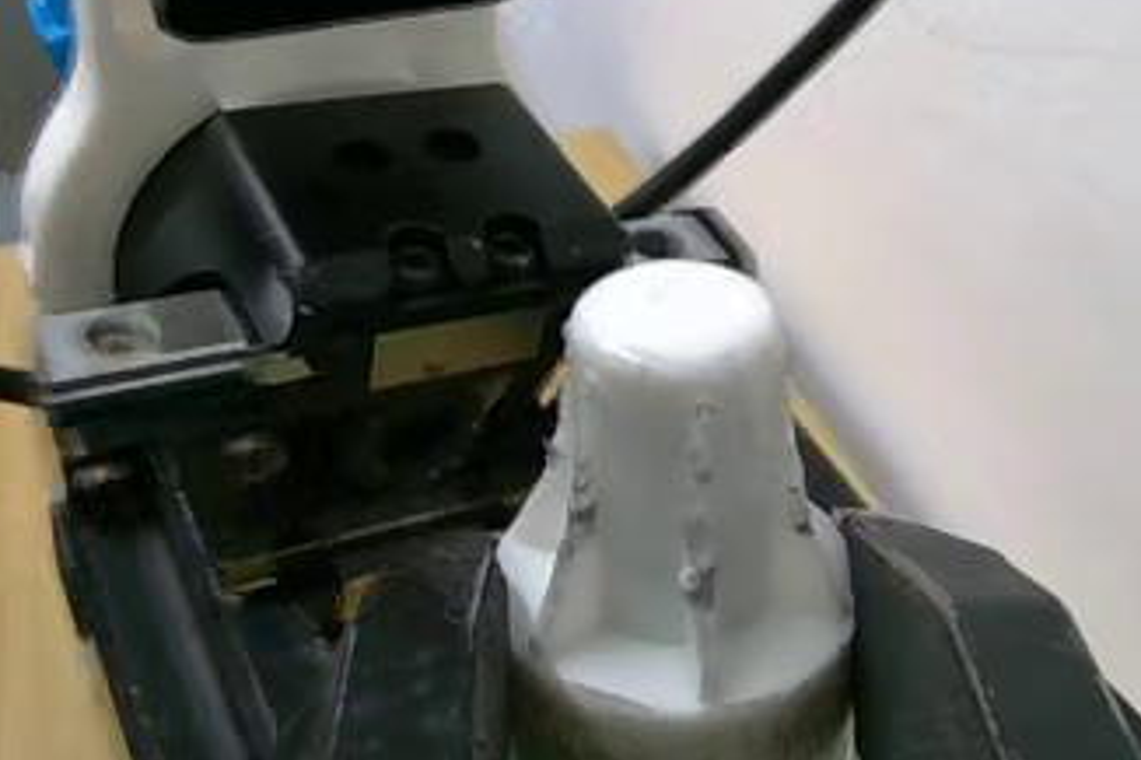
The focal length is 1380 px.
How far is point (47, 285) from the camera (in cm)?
15.8
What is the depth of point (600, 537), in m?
0.086
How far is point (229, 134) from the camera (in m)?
0.144
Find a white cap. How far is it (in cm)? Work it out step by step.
Location: (670, 558)
Opposite edges: (510, 587), (845, 572)
Size in the image = √((845 - 510)² + (587 - 572)²) = 335 px
Physical size ≈ 2.2 cm
Distance = focal length × physical size / size in the image = 1380 × 2.2 / 335 = 9.1 cm
